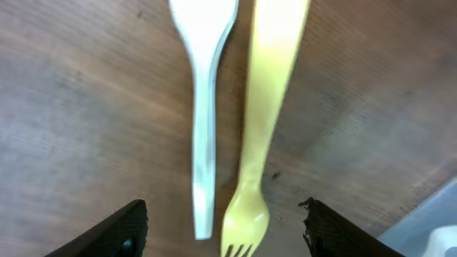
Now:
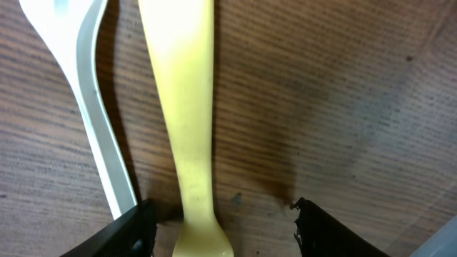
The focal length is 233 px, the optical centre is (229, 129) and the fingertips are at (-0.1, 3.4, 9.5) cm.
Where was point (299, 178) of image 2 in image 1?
[320, 170]
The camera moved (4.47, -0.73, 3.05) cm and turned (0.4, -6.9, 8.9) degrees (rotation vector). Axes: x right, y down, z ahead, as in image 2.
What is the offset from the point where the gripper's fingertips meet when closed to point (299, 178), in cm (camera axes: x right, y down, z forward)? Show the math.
In image 1: (320, 170)
Lens distortion: small
With the camera's turn undone = (320, 170) rotated by (-0.4, 6.9, -8.9) degrees = (360, 156)
Parallax in x = 360 − 299 = 61 px
Pixels from centre = 360 − 229 = 131 px
Depth = (focal length × move right − pixels from centre × move ahead) / parallax = (233 × 4.47 − 131 × 3.05) / 61 = (1041.51 − 399.55) / 61 = 641.96 / 61 = 10.5 cm
Right of the camera = (x − centre x) × depth / focal length = (299 − 229) × 10.5 / 233 = 3.2 cm
Down from the camera = (y − centre y) × depth / focal length = (178 − 129) × 10.5 / 233 = 2.2 cm
Offset = (right, down, depth) − fingertips = (3.2, 2.2, 10.5) − (-0.1, 3.4, 9.5) = (3.3, -1.2, 1.0) cm
Would closing now pinch that exact spot? maybe
